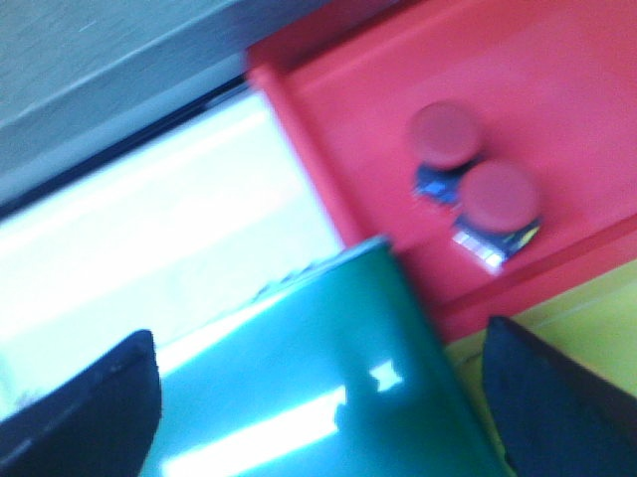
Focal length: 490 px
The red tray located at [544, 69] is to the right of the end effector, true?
Yes.
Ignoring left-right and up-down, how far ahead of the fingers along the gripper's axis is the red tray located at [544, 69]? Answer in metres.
0.251m.
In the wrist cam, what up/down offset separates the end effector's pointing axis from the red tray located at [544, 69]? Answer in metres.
Up: 0.054m.
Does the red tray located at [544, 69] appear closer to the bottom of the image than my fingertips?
No.
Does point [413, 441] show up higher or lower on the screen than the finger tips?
Lower.
